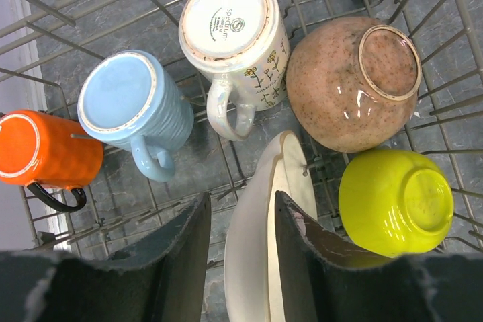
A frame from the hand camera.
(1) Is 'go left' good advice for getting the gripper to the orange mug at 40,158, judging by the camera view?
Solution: yes
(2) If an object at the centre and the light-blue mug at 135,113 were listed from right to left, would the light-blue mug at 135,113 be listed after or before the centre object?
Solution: after
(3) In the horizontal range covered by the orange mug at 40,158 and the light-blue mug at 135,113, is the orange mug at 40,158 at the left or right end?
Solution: left
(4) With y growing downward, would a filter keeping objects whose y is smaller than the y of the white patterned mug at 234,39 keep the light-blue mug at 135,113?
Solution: no
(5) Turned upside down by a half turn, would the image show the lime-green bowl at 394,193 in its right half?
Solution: no
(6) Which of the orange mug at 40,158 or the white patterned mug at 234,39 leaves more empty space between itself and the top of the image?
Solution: the orange mug
